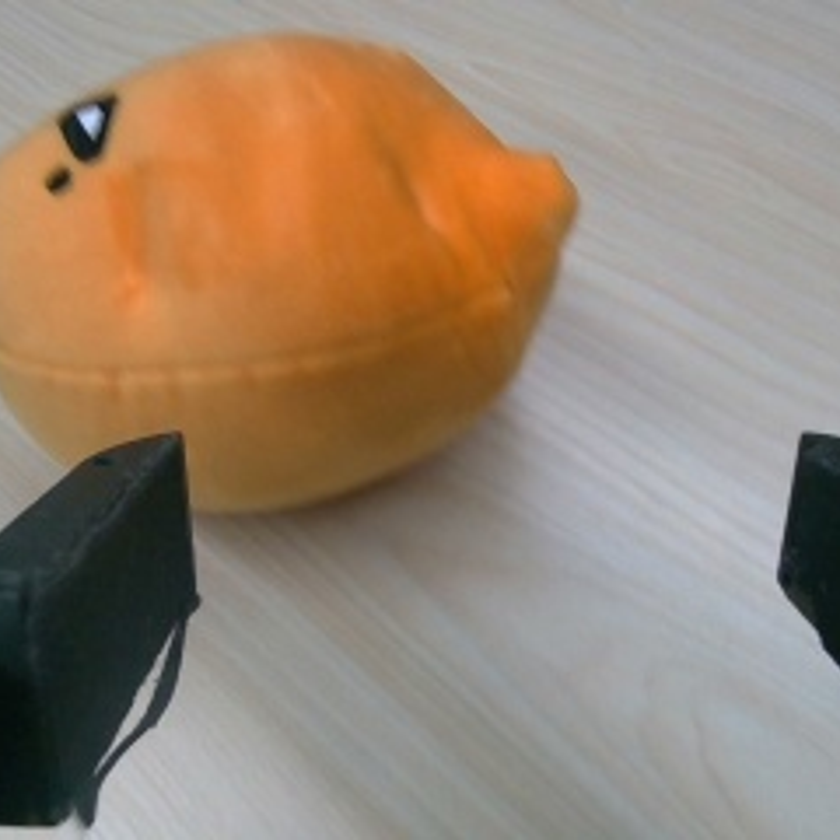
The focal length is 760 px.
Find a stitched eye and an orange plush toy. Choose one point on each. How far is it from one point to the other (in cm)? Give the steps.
Stitched eye: pixel (85, 124), depth: about 16.0 cm
Orange plush toy: pixel (257, 250), depth: about 14.6 cm
Difference across the image: about 5.0 cm
Depth difference = 16.0 - 14.6 = 1.4 cm
Straight-line distance = sqrt(difference across the image^2 + depth difference^2) = sqrt(5.0^2 + 1.4^2) = 5.2 cm
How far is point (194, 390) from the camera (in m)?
0.152
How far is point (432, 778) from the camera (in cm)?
18.5
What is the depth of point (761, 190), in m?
0.281
